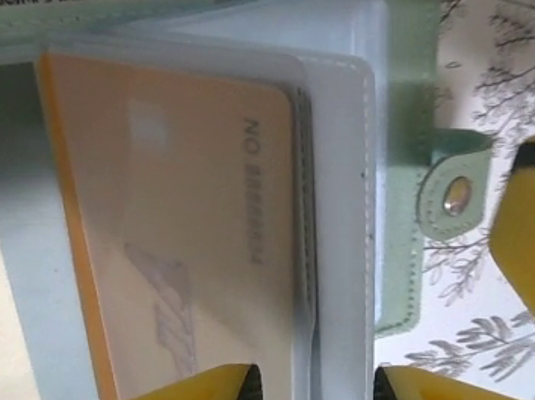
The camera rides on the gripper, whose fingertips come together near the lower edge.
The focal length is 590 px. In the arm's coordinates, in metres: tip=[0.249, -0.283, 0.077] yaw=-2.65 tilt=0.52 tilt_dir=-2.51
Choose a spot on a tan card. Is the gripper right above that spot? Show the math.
Tan card: pixel (179, 171)
Spot straight below the gripper: (319, 388)
Error right in the image ≈ -0.012 m
Error up in the image ≈ 0.033 m
Image right, in the arm's axes = (cos(yaw), sin(yaw)) = (cos(-2.65), sin(-2.65)) = (-0.882, -0.472)
Image up, in the arm's axes = (-sin(yaw), cos(yaw)) = (0.472, -0.882)
Move = error right × image right + error up × image up = -0.012 × (-0.882, -0.472) + 0.033 × (0.472, -0.882) = (0.026, -0.023) m
New position = tip + move = (0.249, -0.283) + (0.026, -0.023) = (0.275, -0.306) m
Length of the move = √(0.026² + (-0.023)²) = 0.035 m
Lined up (within 0.02 m)? 0.035 ≥ 0.02, so no
